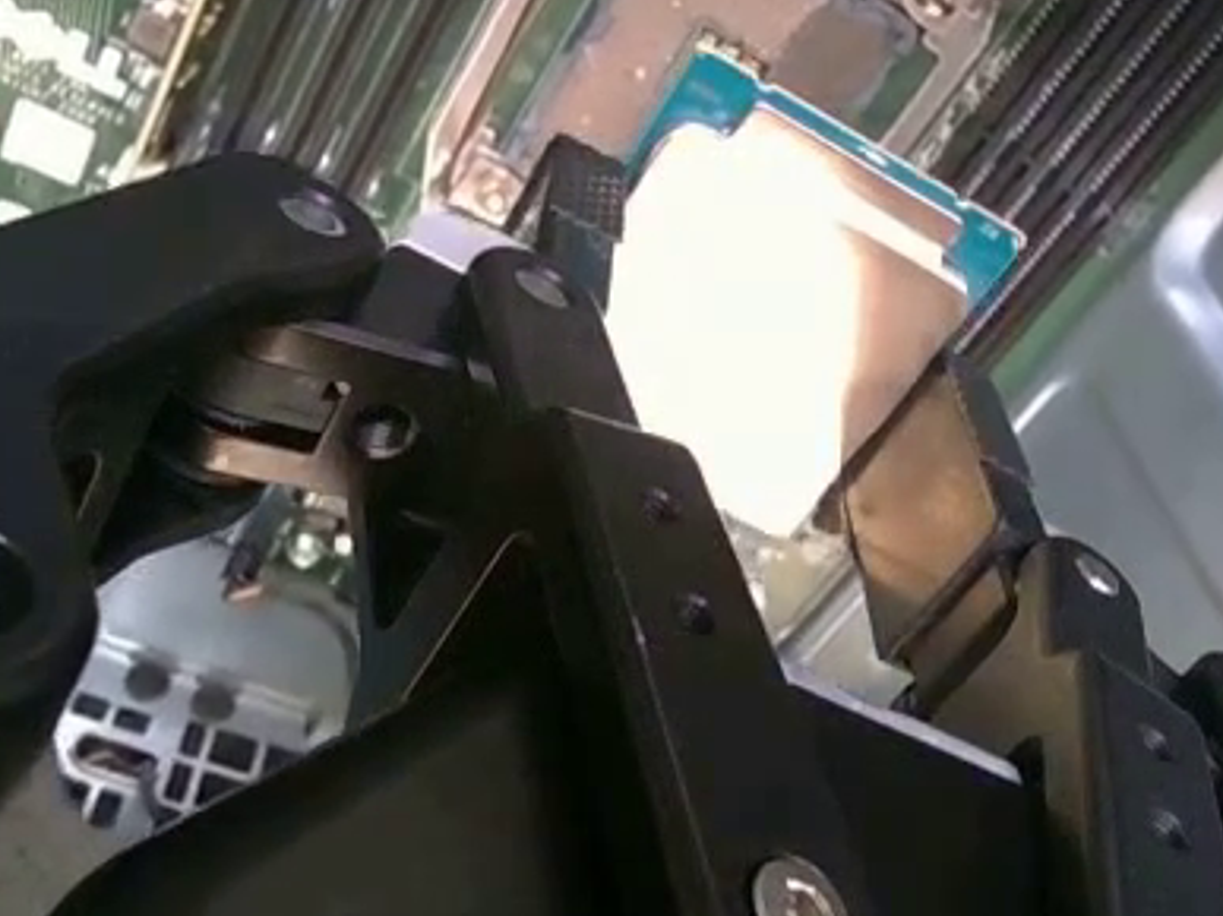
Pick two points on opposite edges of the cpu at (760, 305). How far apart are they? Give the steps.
True size ~ 4.0 cm
Endpoints: (623, 222), (901, 391)
Size in pixels = sqrt((901 - 623)**2 + (391 - 222)**2) = 325 px
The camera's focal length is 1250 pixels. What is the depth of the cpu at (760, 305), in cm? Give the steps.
Distance = focal length * true size / size in pixels = 1250 * 4.0 / 325 = 15.4 cm
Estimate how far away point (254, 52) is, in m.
0.207
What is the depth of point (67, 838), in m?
0.061
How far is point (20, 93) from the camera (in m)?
0.212
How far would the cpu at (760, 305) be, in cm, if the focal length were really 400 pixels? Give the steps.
Distance = focal length * true size / size in pixels = 400 * 4.0 / 325 = 4.9 cm
